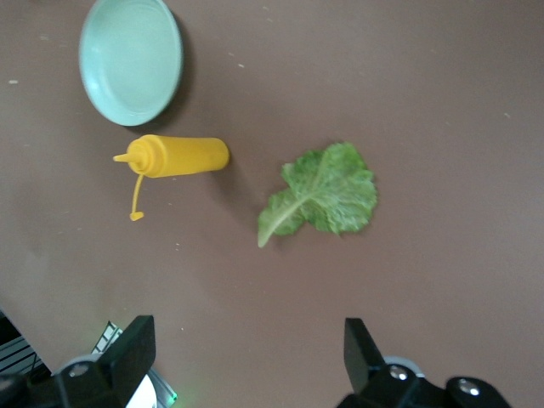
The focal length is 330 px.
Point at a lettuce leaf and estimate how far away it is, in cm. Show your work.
Pixel: (321, 198)
Edges: (268, 200), (375, 183)
Size in pixels = √((375 - 268)² + (200 - 183)²) = 108 px
True size ≈ 13.8 cm
Depth = focal length · true size / size in pixels = 330 · 13.8 / 108 = 42.2 cm
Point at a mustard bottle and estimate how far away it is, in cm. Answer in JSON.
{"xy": [175, 157], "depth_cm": 37.8}
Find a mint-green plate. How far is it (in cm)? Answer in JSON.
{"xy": [130, 61], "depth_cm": 51.5}
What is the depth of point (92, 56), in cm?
53.0
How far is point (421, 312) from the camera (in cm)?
40.2
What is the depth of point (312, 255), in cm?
44.8
